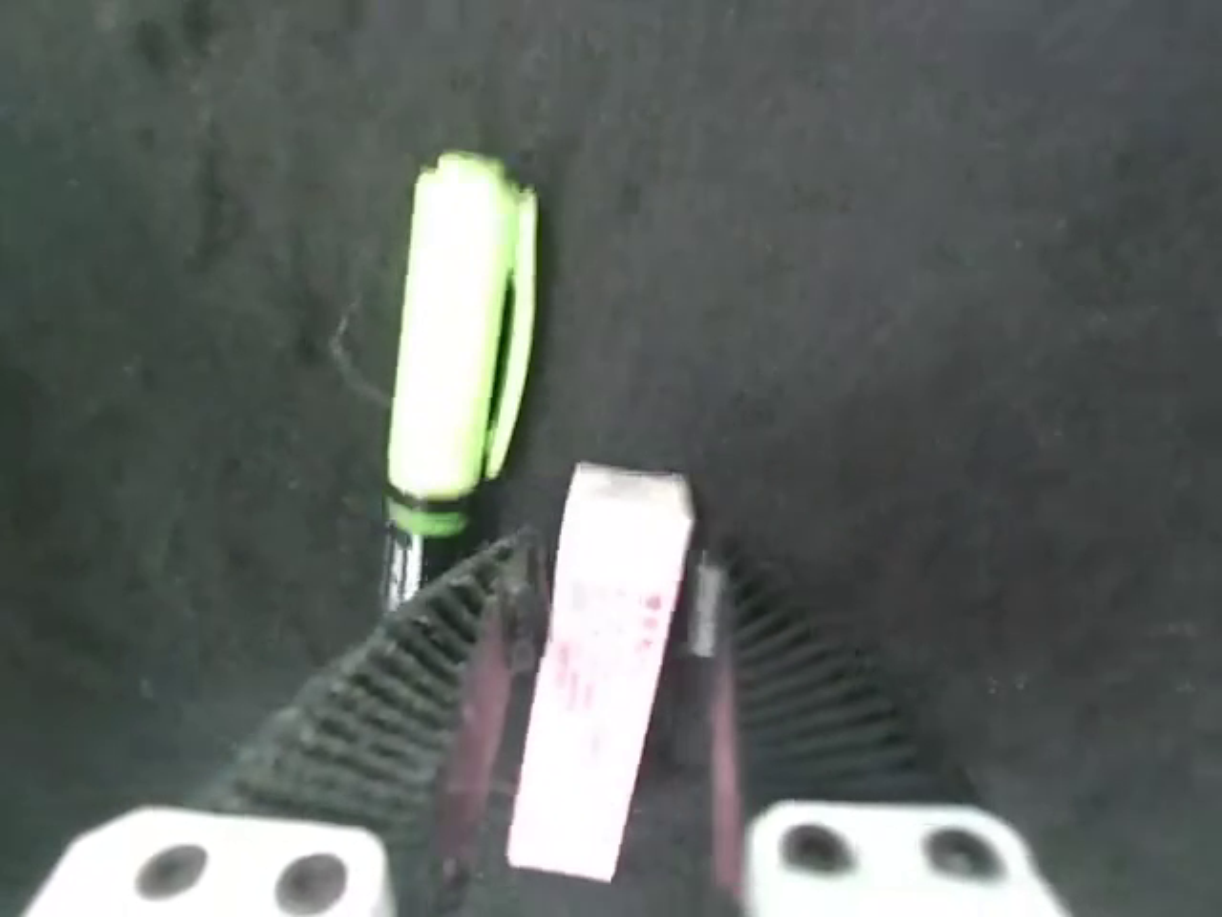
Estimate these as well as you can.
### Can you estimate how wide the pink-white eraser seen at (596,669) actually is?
1.7 centimetres

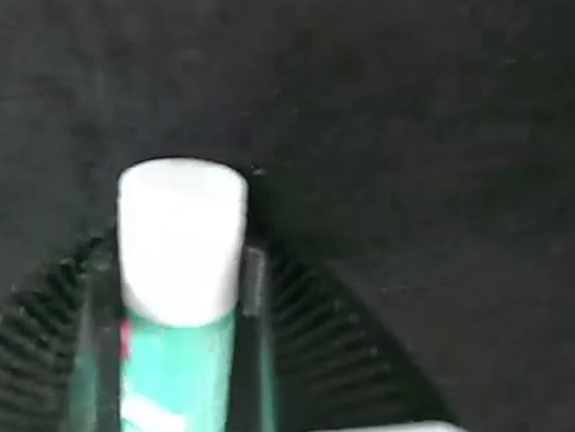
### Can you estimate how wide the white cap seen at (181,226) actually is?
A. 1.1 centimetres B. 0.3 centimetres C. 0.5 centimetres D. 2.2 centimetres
D

